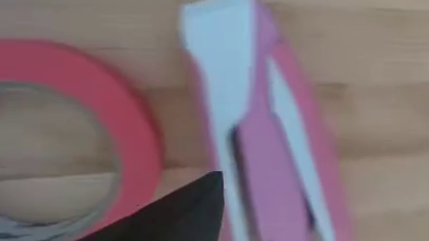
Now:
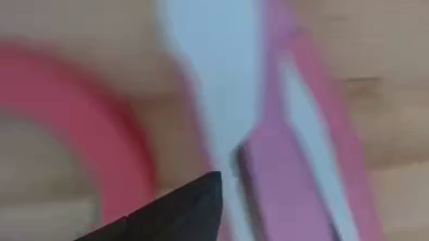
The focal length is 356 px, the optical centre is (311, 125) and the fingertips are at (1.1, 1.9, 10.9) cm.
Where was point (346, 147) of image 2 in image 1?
[317, 135]
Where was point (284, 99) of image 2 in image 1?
[270, 94]
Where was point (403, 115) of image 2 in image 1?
[365, 115]
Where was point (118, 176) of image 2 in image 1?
[138, 148]
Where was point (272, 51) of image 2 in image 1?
[262, 57]
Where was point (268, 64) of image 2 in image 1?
[258, 66]
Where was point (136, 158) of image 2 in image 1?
[151, 139]
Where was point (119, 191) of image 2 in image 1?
[137, 161]
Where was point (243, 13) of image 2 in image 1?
[242, 26]
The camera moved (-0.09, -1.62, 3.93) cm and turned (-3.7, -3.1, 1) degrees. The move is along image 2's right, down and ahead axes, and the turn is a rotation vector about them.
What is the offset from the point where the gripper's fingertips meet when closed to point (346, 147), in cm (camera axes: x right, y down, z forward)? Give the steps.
In image 1: (317, 135)
Lens distortion: small
Corrected for the turn = (317, 135) rotated by (3.7, 3.1, -1) degrees = (336, 112)
Parallax in y = 112 - 147 = -35 px
Pixels from centre = 112 - 125 = -13 px
Depth = (focal length × move down - pixels from centre × move ahead) / parallax = (356 × (-1.62) - (-13) × 3.93) / (-35) = (-576.72 - (-51.09)) / (-35) = -525.63 / (-35) = 15.0 cm
Right of the camera = (x - centre x) × depth / focal length = (346 - 311) × 15.0 / 356 = 1.5 cm
Down from the camera = (y - centre y) × depth / focal length = (147 - 125) × 15.0 / 356 = 0.9 cm
Offset = (right, down, depth) - fingertips = (1.5, 0.9, 15.0) - (1.1, 1.9, 10.9) = (0.4, -1.0, 4.1) cm
Between the fingers? no
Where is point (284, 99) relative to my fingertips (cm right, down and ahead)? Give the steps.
In image 1: (270, 94)
Lens distortion: small
Corrected for the turn = (270, 94) rotated by (3.7, 3.1, -1) degrees = (288, 71)
Parallax in y = 71 - 99 = -28 px
Pixels from centre = 71 - 125 = -54 px
Depth = (focal length × move down - pixels from centre × move ahead) / parallax = (356 × (-1.62) - (-54) × 3.93) / (-28) = (-576.72 - (-212.22)) / (-28) = -364.5 / (-28) = 13.0 cm
Right of the camera = (x - centre x) × depth / focal length = (284 - 311) × 13.0 / 356 = -1.0 cm
Down from the camera = (y - centre y) × depth / focal length = (99 - 125) × 13.0 / 356 = -0.9 cm
Offset = (right, down, depth) - fingertips = (-1.0, -0.9, 13.0) - (1.1, 1.9, 10.9) = (-2.1, -2.8, 2.1) cm
Between the fingers? no
